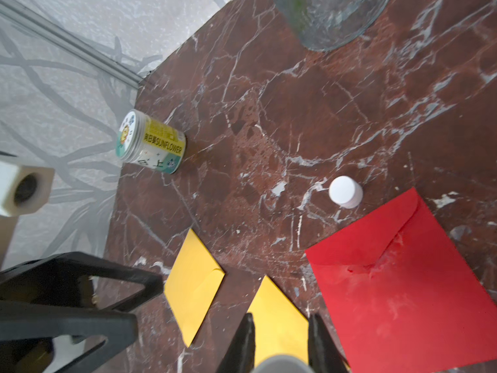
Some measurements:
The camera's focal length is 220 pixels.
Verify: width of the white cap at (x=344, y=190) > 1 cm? yes
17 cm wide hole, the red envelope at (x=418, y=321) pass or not yes
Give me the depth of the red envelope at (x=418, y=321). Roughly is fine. 16 cm
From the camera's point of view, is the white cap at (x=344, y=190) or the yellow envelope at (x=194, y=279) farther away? the yellow envelope
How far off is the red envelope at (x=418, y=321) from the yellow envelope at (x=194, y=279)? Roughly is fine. 27 cm
